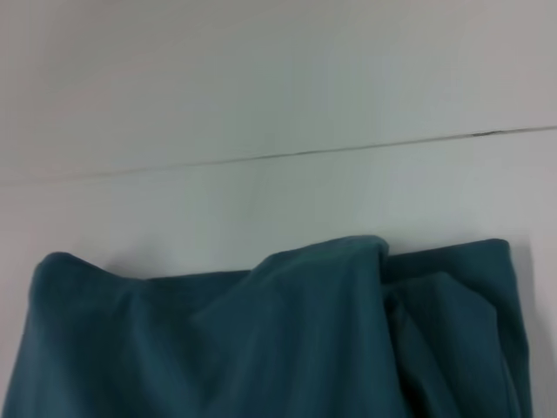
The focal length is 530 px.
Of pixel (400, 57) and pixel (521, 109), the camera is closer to pixel (521, 109).
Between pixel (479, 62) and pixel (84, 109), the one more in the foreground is pixel (479, 62).
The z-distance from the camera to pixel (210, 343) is 0.248 m.
